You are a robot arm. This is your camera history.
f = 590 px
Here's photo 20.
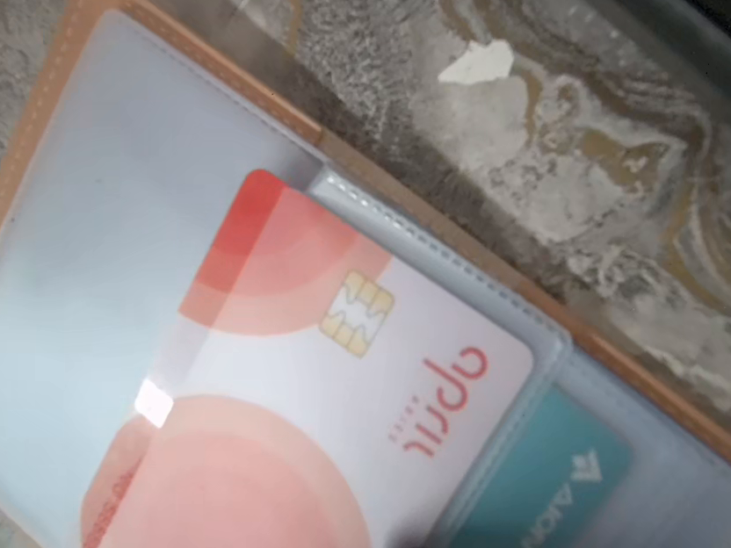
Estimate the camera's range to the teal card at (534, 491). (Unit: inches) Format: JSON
{"value_in": 4}
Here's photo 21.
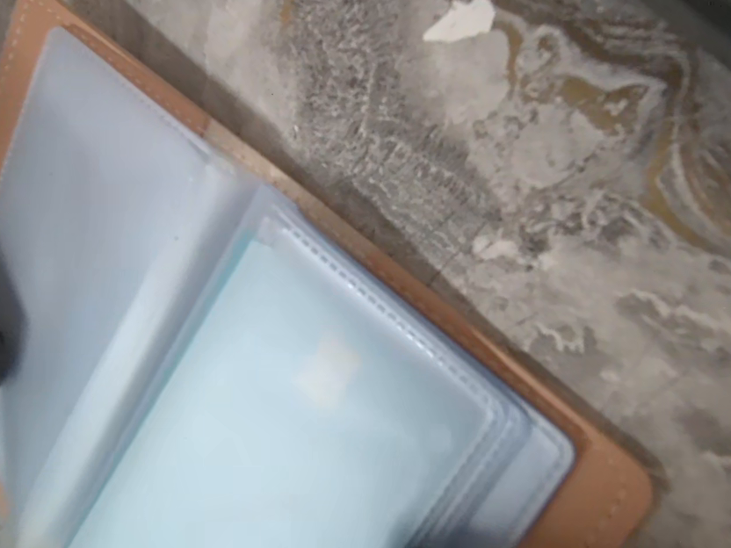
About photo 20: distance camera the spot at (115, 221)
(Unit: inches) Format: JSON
{"value_in": 5}
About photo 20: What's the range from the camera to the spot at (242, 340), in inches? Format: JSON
{"value_in": 4}
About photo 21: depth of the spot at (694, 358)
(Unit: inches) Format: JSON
{"value_in": 3}
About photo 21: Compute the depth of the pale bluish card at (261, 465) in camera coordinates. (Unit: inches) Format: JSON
{"value_in": 4}
